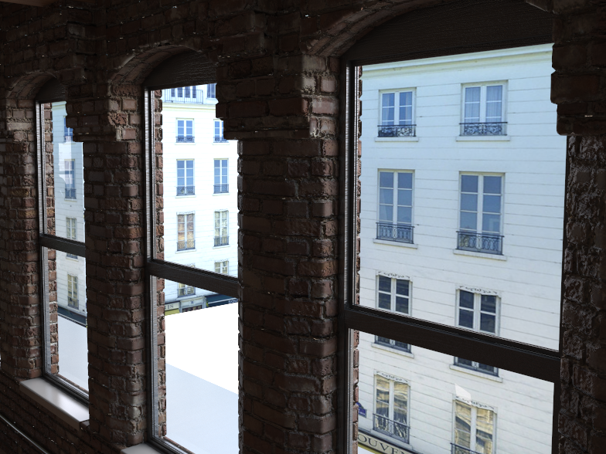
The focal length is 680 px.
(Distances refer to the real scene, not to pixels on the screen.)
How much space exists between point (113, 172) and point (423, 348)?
80.6 inches

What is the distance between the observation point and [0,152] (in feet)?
15.8

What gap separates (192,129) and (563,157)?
6.25 feet

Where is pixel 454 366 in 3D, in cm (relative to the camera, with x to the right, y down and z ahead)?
(51, 47, 236)

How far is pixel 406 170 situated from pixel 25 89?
317 centimetres

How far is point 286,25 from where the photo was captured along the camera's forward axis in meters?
2.51

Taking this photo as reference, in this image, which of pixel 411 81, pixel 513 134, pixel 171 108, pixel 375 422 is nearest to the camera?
pixel 513 134

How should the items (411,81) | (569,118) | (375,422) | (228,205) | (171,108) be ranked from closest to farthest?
(569,118) < (411,81) < (375,422) < (228,205) < (171,108)

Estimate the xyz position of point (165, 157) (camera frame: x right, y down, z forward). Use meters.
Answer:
(-0.73, -0.37, 3.60)

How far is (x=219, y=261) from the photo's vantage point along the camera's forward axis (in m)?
3.32

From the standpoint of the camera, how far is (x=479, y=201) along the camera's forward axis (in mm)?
2265

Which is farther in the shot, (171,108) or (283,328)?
(171,108)

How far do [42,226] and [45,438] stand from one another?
1452mm

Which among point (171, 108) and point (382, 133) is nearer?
point (382, 133)

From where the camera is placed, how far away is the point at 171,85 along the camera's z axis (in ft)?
11.5

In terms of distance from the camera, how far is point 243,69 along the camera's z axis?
264cm

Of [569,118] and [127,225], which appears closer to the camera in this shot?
[569,118]

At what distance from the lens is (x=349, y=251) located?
8.79 ft

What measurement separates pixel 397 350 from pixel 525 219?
694 millimetres

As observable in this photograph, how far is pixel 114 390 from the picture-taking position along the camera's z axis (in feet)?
12.6

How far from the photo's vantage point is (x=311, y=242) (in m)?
2.64

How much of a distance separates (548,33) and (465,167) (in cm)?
49

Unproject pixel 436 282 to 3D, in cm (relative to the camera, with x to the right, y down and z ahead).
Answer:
(46, 19, 241)
